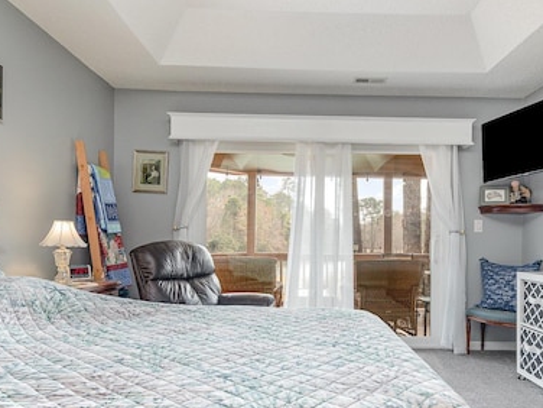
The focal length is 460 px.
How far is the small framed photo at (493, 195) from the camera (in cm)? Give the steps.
Edge pixels: (481, 196), (509, 195)
Physical size ≈ 25.9 cm
Size in the image = √((509 − 481)² + (196 − 195)²) = 28 px
Depth = focal length × physical size ÷ size in the image = 460 × 25.9 ÷ 28 = 425.5 cm
